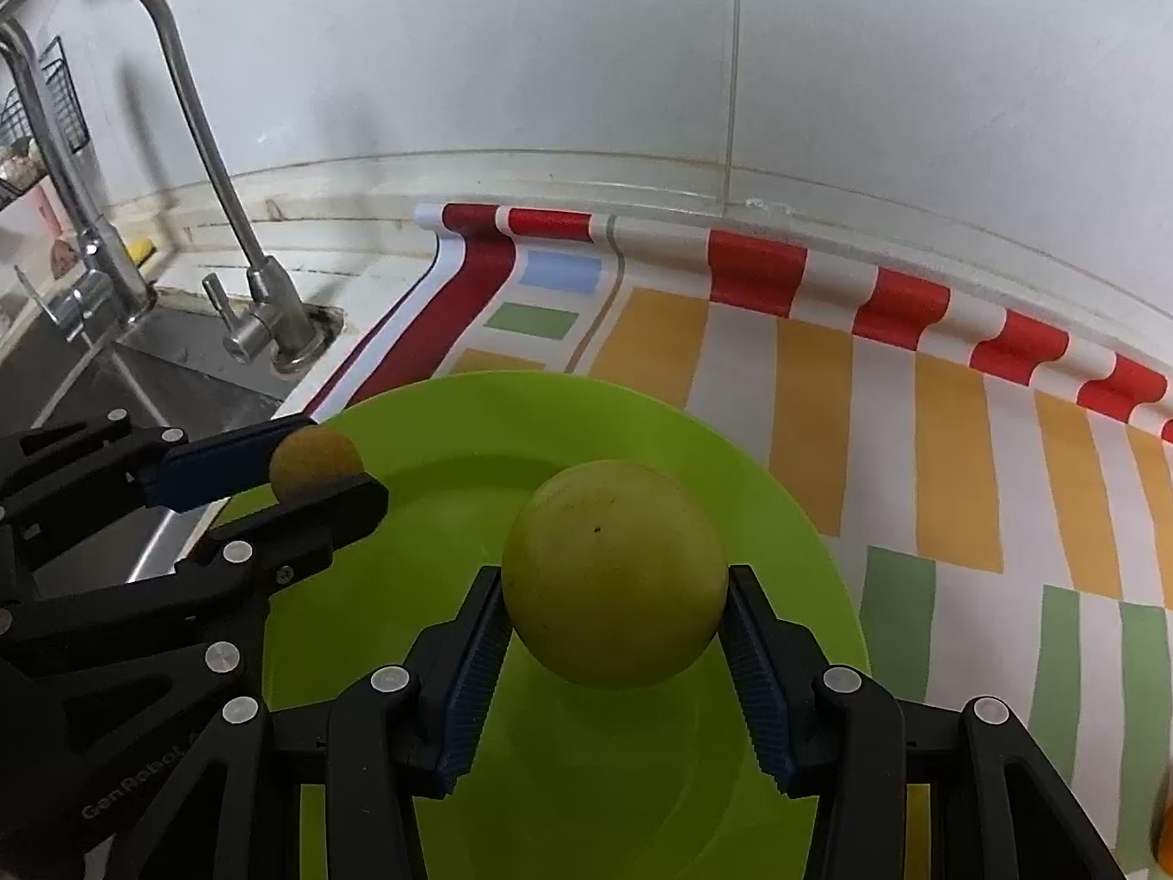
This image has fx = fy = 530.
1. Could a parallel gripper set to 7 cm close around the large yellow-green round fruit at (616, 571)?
Yes
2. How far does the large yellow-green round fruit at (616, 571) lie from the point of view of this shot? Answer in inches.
Roughly 3.5 in
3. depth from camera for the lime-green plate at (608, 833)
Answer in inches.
Roughly 4.3 in
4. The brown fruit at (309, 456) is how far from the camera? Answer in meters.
Roughly 0.128 m
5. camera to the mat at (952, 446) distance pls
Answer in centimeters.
Roughly 18.7 cm
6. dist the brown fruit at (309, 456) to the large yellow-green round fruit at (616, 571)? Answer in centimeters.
Roughly 9.4 cm
